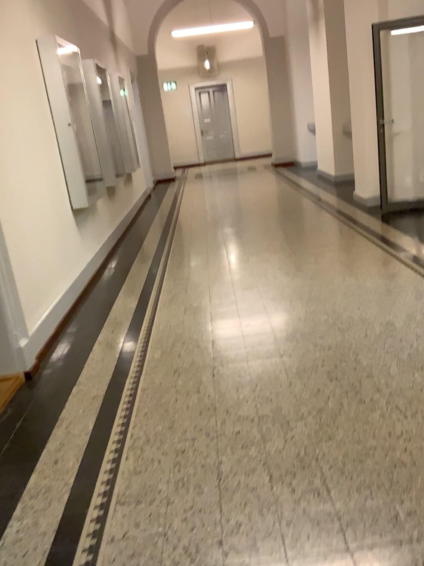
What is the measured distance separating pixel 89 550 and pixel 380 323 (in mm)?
2332

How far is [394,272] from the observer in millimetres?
4677

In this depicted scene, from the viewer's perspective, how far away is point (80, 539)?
6.90 ft

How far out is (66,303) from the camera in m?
4.64

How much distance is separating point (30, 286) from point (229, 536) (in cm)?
271

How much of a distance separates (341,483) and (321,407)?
608 millimetres

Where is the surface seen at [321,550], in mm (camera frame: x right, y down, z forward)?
(350, 853, 1885)

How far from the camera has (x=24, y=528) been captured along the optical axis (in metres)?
2.21

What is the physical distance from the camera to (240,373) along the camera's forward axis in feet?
10.8

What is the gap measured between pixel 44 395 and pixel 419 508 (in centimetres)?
212

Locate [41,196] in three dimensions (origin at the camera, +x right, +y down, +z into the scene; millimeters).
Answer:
(-1333, -671, 4721)

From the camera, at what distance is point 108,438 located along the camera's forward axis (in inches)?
110

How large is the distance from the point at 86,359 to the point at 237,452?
159 centimetres

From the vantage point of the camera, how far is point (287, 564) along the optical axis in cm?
185

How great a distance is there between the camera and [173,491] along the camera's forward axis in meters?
2.30

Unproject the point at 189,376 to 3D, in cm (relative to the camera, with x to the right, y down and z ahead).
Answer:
(-12, 52, 334)

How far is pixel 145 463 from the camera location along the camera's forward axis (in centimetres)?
253

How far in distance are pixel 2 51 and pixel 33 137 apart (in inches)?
26.8
